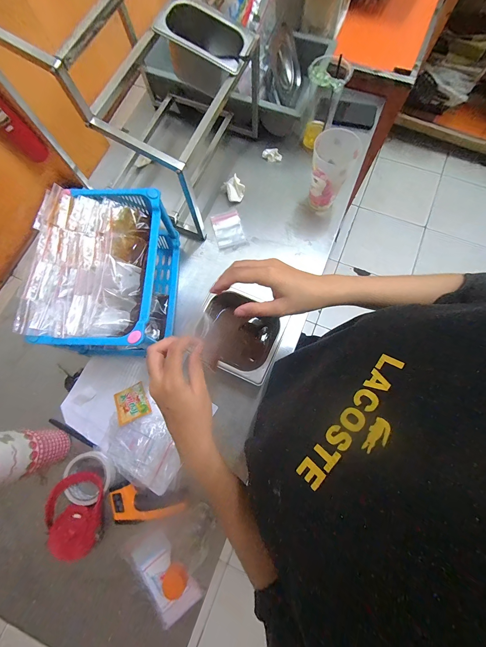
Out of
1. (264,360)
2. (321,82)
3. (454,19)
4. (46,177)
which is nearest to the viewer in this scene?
(264,360)

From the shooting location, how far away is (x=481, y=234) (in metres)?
1.860

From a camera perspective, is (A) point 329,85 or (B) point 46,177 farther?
(B) point 46,177

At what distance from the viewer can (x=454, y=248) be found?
1.685 metres

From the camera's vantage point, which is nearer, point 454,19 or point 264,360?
point 264,360

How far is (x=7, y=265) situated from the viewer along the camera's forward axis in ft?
5.605

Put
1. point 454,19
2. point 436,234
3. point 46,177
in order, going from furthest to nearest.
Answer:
point 436,234 → point 46,177 → point 454,19

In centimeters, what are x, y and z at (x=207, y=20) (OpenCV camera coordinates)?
(-7.3, -62.1, 54.7)

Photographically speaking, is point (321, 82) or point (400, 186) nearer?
point (321, 82)

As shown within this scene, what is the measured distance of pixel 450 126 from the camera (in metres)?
1.417

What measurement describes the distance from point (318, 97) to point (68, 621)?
138.2 cm

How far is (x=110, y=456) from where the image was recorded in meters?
0.552

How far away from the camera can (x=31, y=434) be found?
49.0cm

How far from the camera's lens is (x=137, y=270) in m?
0.500

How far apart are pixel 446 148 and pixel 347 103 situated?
119.5cm

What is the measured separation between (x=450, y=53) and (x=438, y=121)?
0.869 ft

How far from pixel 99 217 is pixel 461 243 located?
2018 mm

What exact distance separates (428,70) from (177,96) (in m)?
1.399

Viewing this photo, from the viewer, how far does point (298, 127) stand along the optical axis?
0.716 m

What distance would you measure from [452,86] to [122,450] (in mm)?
2116

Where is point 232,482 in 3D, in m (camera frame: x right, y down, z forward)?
(-0.012, 0.182, 0.305)

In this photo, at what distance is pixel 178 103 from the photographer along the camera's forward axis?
77.4 cm

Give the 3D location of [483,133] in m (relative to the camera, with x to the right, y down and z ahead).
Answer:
(1.284, -1.015, 1.428)
